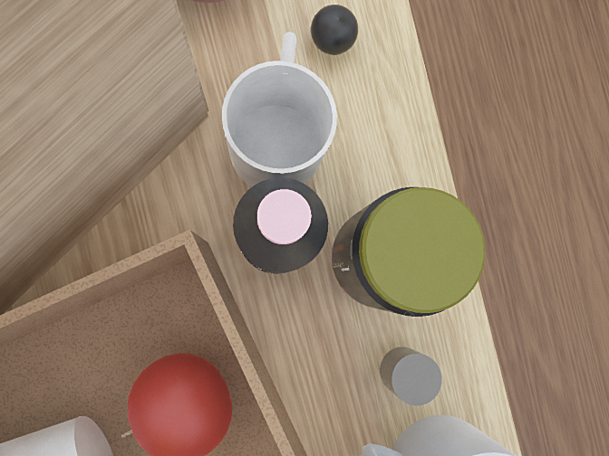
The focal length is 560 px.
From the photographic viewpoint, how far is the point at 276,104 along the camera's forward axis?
0.465 m

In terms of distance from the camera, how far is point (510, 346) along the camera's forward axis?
53.92 inches

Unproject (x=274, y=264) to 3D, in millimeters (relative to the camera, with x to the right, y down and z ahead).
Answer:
(-19, 23, 345)

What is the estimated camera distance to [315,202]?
1.145ft

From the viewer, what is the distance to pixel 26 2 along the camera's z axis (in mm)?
195

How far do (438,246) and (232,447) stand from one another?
23.6cm

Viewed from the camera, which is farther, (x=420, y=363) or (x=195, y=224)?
(x=195, y=224)

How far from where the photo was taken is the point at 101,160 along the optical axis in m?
0.356

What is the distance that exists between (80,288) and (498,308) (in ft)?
4.024

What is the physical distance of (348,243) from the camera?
37.3 centimetres

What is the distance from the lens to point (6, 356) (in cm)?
43.3

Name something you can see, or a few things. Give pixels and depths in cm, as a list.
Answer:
- jar (410,252): 33.9 cm
- bottle (280,225): 30.8 cm
- cylinder (410,375): 41.7 cm
- ball (334,29): 44.3 cm

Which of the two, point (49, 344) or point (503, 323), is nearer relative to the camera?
point (49, 344)

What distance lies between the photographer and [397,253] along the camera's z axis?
0.338 m

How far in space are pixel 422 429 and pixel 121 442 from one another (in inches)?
9.24

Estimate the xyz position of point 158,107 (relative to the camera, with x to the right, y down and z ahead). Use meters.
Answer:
(-0.095, -0.079, 0.362)

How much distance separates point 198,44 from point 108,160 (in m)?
0.158

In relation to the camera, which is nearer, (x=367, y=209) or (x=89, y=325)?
(x=367, y=209)
